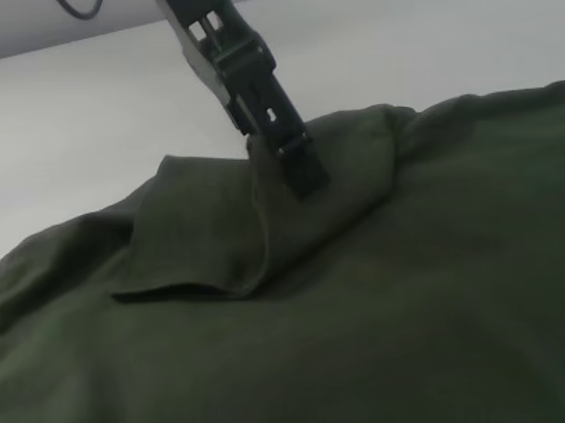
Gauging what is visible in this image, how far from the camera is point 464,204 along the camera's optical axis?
424 mm

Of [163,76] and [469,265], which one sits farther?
[163,76]

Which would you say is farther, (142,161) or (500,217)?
(142,161)

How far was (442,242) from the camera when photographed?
15.67 inches

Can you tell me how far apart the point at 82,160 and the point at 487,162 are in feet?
0.805

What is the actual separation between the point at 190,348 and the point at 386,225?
11.8 centimetres

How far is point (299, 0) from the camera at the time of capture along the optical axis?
74.5 centimetres

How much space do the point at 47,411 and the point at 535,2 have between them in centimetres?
50.8

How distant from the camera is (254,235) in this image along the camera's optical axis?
41.2 centimetres

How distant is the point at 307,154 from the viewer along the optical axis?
0.421 metres

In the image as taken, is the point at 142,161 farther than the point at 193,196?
Yes

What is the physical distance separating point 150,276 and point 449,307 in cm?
14.0

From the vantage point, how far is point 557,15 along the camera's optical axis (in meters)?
0.635

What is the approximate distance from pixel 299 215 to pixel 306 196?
13 millimetres

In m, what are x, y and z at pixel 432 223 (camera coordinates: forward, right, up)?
(0.410, 0.073, -0.006)

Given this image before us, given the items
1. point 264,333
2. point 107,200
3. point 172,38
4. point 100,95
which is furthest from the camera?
point 172,38

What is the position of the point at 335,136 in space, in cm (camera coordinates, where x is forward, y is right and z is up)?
(47.2, 3.0, 4.2)

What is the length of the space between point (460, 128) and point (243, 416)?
0.244m

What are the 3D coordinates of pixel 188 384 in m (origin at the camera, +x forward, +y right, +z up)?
(0.333, -0.037, -0.069)

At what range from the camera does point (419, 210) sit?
1.373ft

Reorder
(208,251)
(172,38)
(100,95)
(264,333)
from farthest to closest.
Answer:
1. (172,38)
2. (100,95)
3. (208,251)
4. (264,333)

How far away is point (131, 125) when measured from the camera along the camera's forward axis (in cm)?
56.1

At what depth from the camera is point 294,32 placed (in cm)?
67.6
